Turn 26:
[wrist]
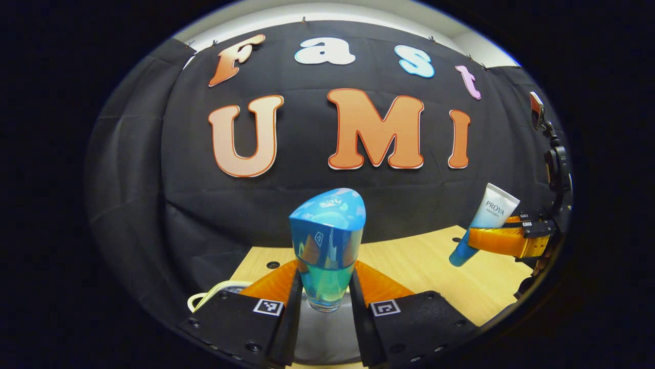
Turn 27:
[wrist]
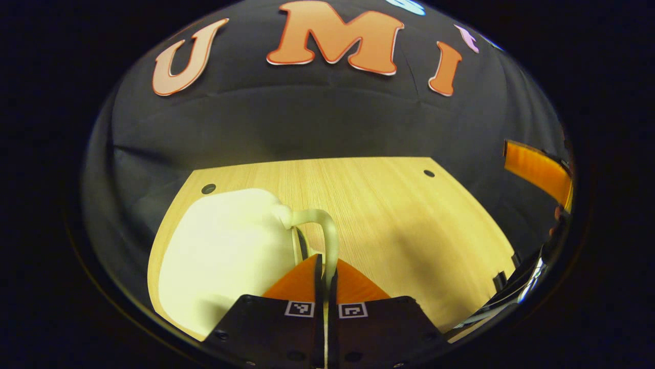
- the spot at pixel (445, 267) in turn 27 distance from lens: 29.5 cm
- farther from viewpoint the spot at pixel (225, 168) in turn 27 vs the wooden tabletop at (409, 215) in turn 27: The spot at pixel (225, 168) in turn 27
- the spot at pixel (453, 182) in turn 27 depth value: 58.8 cm
